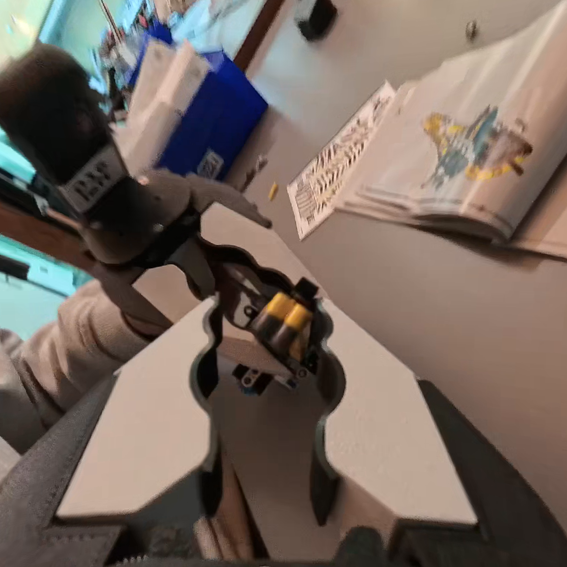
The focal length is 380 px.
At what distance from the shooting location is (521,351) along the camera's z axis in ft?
0.654

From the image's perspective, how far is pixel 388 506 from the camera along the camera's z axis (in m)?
0.060

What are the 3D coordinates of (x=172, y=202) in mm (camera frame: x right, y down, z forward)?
(-67, -46, 231)

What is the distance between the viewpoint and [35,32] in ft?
17.022

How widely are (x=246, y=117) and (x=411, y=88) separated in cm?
32.1

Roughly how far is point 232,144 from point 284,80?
4.80 inches

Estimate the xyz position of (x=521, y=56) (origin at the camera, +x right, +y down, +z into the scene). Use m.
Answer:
(0.145, -0.136, 0.259)

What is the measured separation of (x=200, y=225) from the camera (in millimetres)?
230

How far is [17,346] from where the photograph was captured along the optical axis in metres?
0.411

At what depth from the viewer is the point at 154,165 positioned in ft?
1.986

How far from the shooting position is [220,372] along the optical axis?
1.322 ft

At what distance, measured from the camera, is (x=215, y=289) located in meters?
0.249

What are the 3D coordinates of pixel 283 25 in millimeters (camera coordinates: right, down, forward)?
(-4, -455, 748)

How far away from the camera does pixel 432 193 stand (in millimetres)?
270
